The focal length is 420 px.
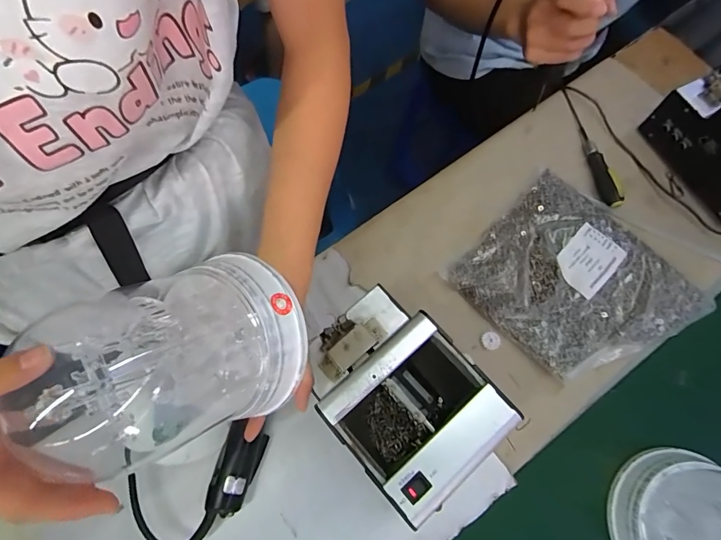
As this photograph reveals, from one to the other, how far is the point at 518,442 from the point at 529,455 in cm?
1.6

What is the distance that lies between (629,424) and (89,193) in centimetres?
59.4

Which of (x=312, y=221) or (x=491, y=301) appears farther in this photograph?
(x=491, y=301)

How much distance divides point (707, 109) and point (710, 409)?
34.3cm

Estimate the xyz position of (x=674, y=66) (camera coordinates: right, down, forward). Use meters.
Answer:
(0.445, -0.288, 0.592)

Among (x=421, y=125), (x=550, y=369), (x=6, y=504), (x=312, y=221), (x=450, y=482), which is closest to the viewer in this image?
(x=6, y=504)

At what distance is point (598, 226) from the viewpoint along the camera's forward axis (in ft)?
1.615

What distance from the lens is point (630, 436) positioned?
1.618ft

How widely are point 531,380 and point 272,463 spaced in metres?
0.305

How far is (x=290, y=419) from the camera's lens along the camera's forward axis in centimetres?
47.5

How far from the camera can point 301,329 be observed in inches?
14.11

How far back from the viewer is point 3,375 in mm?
220

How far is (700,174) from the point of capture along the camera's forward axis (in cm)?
51.0

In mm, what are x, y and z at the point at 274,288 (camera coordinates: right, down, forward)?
(-74, 16, 358)

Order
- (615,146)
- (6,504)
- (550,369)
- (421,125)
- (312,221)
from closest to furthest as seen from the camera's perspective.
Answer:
(6,504) → (312,221) → (550,369) → (615,146) → (421,125)

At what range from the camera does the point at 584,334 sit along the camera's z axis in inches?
18.32

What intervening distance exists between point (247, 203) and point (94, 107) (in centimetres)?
18.5

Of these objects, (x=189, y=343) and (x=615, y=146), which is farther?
(x=615, y=146)

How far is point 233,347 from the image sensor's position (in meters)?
0.343

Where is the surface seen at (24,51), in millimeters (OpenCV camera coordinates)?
(-156, -101, 194)

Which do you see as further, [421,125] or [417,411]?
[421,125]

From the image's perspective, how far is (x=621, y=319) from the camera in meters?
0.464

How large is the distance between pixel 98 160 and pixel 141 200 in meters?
0.080
